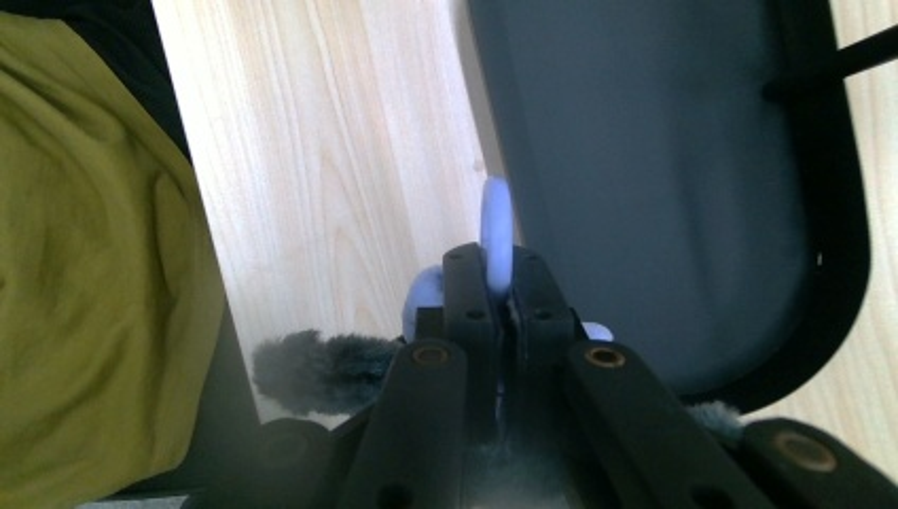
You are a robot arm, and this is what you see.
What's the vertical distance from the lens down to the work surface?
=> 24.7 centimeters
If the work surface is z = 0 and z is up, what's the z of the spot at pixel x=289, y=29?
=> 0.0 centimeters
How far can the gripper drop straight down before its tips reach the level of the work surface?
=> 13.6 centimeters
